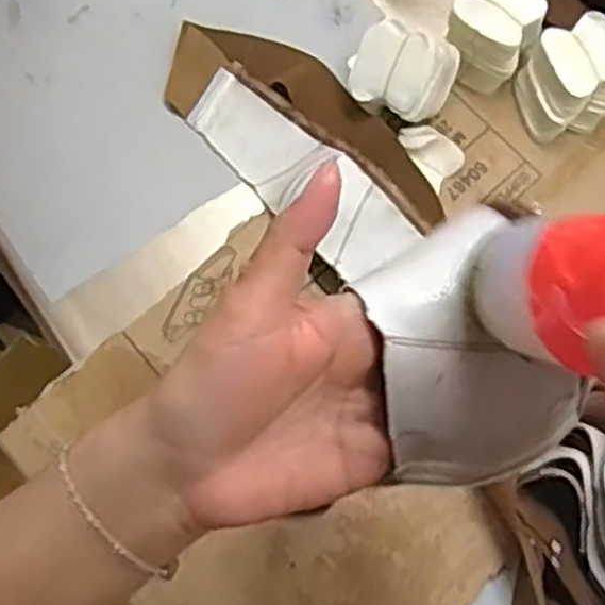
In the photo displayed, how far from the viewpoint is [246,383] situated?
0.887ft

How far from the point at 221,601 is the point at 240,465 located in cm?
36.6

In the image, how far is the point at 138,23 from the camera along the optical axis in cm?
76.6

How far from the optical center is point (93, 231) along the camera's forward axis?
75.7 centimetres

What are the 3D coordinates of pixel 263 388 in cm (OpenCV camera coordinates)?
(-1.3, 2.8, 27.4)

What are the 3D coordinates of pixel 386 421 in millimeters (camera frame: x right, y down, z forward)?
(31, 43, 301)

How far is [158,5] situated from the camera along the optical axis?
0.767m

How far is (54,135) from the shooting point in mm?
751

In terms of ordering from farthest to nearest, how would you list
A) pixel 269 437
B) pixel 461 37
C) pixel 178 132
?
1. pixel 178 132
2. pixel 461 37
3. pixel 269 437

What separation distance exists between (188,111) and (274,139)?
0.086m

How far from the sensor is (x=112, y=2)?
0.766 meters

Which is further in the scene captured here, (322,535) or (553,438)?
(322,535)

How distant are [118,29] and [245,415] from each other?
1.939 feet

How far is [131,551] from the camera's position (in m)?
0.303

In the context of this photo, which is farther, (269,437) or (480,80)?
(480,80)

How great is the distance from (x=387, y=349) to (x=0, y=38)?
62.1 centimetres

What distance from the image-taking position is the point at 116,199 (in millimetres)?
761

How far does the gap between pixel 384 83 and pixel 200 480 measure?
48.3 centimetres

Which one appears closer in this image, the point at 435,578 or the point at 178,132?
the point at 435,578

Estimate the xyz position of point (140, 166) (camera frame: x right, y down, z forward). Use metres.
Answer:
(-0.151, -0.129, 0.765)

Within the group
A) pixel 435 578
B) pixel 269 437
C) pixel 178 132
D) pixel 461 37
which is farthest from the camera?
pixel 178 132

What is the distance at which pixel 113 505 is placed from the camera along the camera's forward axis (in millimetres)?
291

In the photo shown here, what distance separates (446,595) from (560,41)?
0.447 m
